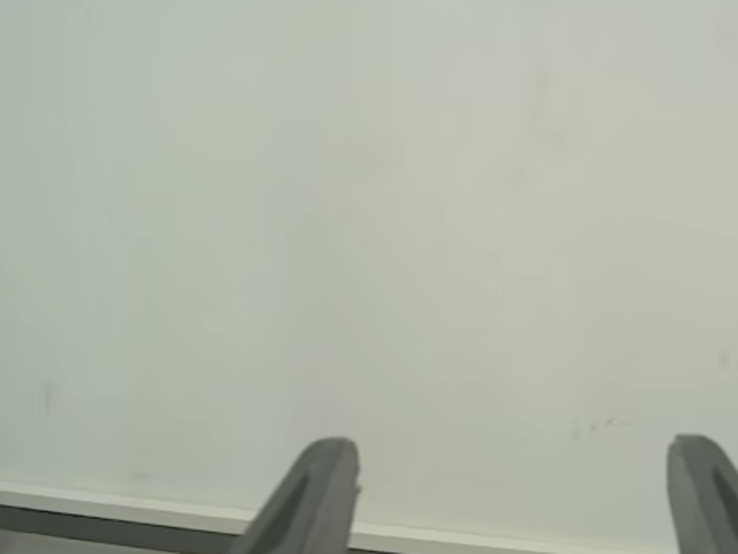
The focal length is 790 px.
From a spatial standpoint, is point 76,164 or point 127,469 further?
point 127,469

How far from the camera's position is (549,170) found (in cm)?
58.3

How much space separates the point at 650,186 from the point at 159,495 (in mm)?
600

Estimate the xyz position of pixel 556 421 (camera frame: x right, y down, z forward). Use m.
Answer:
(0.157, 0.121, 0.643)

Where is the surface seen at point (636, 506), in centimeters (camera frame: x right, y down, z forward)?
(23.2, 19.9, 63.6)

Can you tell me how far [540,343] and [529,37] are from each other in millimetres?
226

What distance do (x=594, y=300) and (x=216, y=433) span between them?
0.405 m

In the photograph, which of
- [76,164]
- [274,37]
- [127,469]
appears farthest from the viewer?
[127,469]

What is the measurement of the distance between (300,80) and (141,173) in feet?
0.564

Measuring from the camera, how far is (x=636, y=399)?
0.607 m

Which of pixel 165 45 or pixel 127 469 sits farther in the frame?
pixel 127 469

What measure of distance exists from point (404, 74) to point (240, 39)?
0.129m

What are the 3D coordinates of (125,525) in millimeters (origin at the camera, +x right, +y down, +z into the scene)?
(-270, 277, 888)

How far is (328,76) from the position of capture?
631 mm

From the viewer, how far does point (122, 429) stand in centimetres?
84.0

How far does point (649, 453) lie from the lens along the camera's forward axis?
615mm

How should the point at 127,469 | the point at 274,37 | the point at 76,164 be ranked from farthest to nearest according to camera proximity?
1. the point at 127,469
2. the point at 76,164
3. the point at 274,37

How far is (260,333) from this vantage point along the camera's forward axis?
734mm

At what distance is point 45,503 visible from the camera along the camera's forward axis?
2.968 feet

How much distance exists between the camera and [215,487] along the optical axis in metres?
0.821

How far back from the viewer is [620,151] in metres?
0.558

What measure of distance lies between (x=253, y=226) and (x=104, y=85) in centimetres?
15.5
